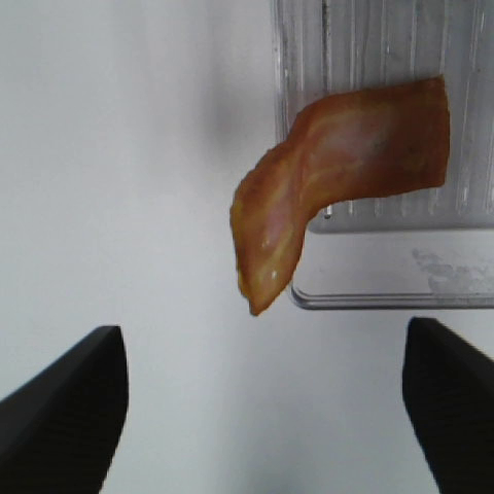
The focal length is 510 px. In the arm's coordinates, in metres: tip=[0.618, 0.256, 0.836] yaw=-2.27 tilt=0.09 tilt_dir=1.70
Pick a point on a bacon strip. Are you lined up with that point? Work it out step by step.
Bacon strip: pixel (369, 143)
Going straight down, the gripper lands at: (265, 295)
Error right in the image ≈ 0.038 m
Error up in the image ≈ 0.027 m
Image right, in the arm's axes = (cos(yaw), sin(yaw)) = (cos(-2.27), sin(-2.27)) = (-0.644, -0.765)
Image up, in the arm's axes = (-sin(yaw), cos(yaw)) = (0.765, -0.644)
Move = error right × image right + error up × image up = 0.038 × (-0.644, -0.765) + 0.027 × (0.765, -0.644) = (-0.004, -0.046) m
New position = tip + move = (0.618, 0.256) + (-0.004, -0.046) = (0.614, 0.210) m
Distance to move = √((-0.004)² + (-0.046)²) = 0.046 m
Lined up (within 0.02 m)? 0.046 ≥ 0.02, so no
